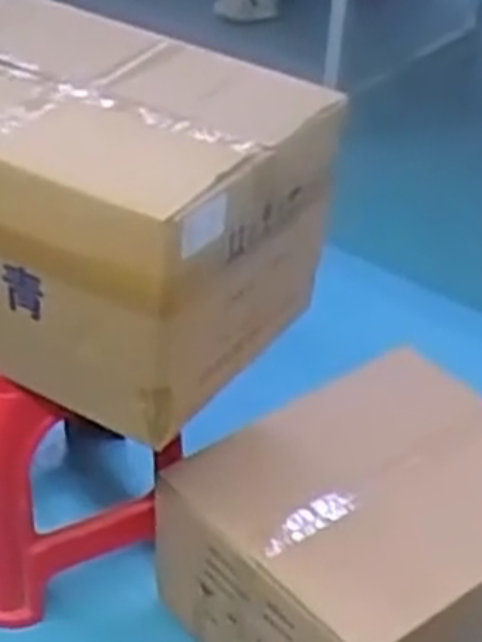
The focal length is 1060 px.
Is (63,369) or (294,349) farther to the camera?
(294,349)

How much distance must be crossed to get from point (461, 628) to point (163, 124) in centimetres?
67.7

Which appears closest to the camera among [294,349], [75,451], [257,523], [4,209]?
[4,209]

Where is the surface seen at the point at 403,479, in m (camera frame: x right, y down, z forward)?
(0.215, 0.211, 1.400)

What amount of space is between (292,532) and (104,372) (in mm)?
344

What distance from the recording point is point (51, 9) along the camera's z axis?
53.03 inches

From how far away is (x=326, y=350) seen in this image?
207.0 centimetres

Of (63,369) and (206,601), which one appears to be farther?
(206,601)

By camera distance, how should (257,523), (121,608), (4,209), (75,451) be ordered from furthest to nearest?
1. (75,451)
2. (121,608)
3. (257,523)
4. (4,209)

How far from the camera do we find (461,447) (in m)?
1.438

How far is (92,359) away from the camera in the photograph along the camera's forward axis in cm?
116.9

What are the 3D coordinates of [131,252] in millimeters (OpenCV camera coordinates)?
(-111, -67, 1073)

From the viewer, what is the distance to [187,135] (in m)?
1.193

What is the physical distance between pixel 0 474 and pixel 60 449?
1.216 ft

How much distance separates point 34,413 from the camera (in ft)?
4.378

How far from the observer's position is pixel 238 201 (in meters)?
1.167

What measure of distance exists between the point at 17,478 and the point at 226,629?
0.342 m

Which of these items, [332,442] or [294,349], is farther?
[294,349]

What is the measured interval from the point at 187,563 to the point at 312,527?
178 mm

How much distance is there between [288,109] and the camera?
119.6cm

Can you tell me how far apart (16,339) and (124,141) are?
0.253 m

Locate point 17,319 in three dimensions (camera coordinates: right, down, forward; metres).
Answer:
(-0.252, -0.001, 1.184)

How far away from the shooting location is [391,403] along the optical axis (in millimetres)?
1441
